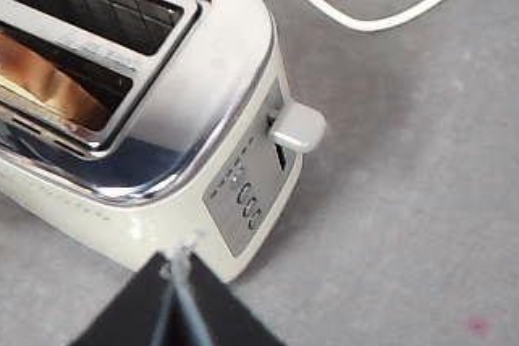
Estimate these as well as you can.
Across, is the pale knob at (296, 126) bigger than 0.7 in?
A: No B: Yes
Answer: B
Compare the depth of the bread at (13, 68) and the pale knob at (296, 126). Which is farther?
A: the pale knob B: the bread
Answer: A
